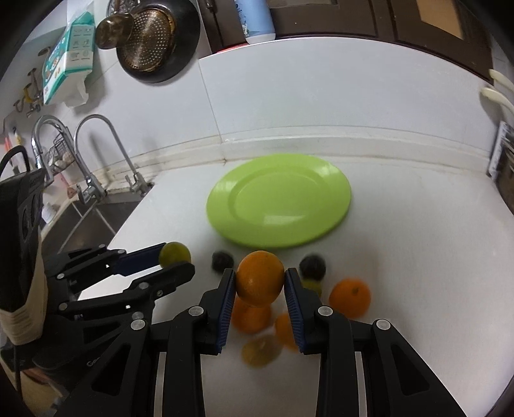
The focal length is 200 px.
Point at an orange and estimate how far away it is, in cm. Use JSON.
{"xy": [259, 275], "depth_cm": 10.4}
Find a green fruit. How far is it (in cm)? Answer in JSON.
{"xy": [173, 252], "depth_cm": 16.2}
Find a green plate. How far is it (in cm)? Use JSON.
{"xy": [281, 200], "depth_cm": 28.9}
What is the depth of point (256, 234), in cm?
24.1
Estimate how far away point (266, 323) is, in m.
0.157
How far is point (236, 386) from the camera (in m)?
0.130
